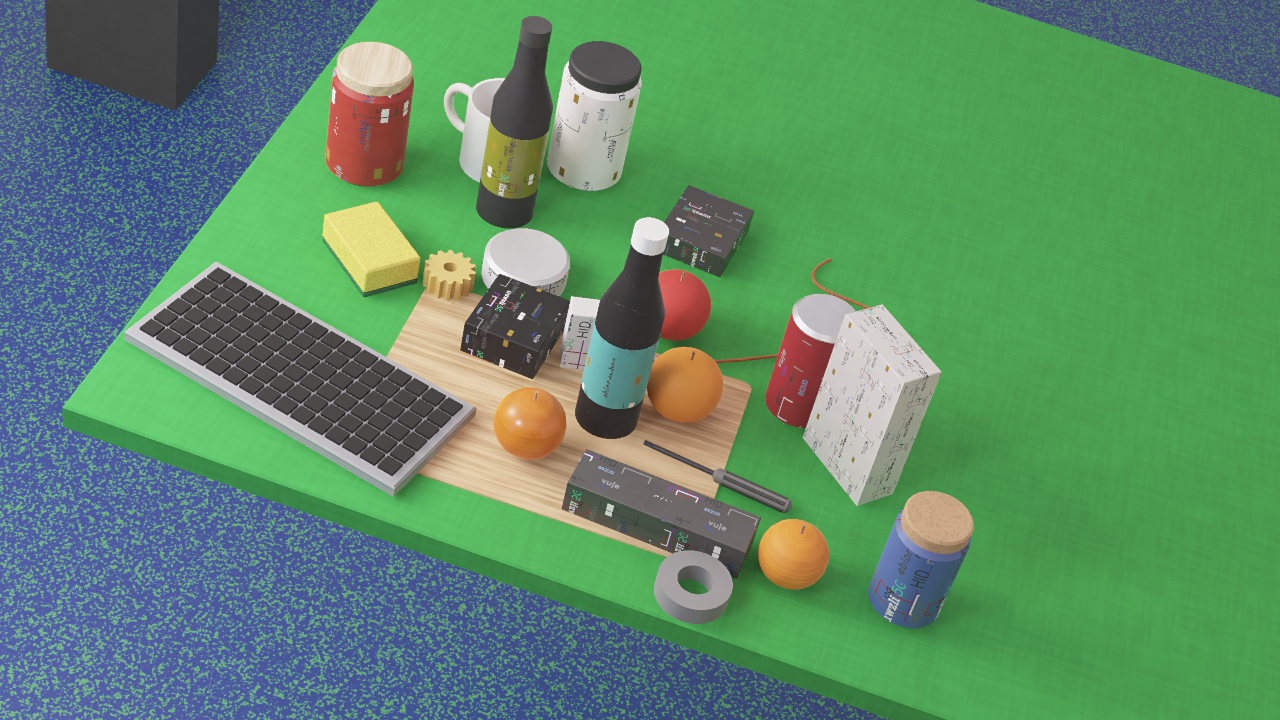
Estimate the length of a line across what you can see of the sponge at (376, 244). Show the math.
True size ≈ 6.6 cm
Edges: (343, 268), (397, 229)
Size in the image = √((397 - 343)² + (268 - 229)²) = 67 px
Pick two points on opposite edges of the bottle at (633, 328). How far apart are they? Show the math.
True size ≈ 5.9 cm
Edges: (595, 319), (659, 335)
Size in the image = √((659 - 595)² + (335 - 319)²) = 66 px
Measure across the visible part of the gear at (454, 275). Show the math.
True size ≈ 4.7 cm
Edges: (424, 271), (473, 279)
Size in the image = √((473 - 424)² + (279 - 271)²) = 50 px
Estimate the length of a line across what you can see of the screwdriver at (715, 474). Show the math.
True size ≈ 14.8 cm
Edges: (644, 442), (790, 508)
Size in the image = √((790 - 644)² + (508 - 442)²) = 160 px
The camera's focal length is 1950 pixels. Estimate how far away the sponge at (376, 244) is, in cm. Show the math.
Depth = focal length × true size / size in the image = 1950 × 6.6 / 67 = 192.1 cm
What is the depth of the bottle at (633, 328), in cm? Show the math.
Depth = focal length × true size / size in the image = 1950 × 5.9 / 66 = 174.3 cm
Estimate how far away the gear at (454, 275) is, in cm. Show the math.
Depth = focal length × true size / size in the image = 1950 × 4.7 / 50 = 183.3 cm
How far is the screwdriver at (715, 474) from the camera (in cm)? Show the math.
Depth = focal length × true size / size in the image = 1950 × 14.8 / 160 = 180.4 cm
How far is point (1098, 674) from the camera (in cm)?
171.4
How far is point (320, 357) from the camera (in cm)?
179.5
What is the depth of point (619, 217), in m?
2.050
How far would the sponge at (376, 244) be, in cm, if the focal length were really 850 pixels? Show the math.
Depth = focal length × true size / size in the image = 850 × 6.6 / 67 = 83.7 cm
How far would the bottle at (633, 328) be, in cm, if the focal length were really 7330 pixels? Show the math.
Depth = focal length × true size / size in the image = 7330 × 5.9 / 66 = 655.3 cm
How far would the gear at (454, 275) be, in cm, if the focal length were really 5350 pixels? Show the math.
Depth = focal length × true size / size in the image = 5350 × 4.7 / 50 = 502.9 cm
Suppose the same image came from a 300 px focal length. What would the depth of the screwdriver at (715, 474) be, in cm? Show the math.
Depth = focal length × true size / size in the image = 300 × 14.8 / 160 = 27.8 cm
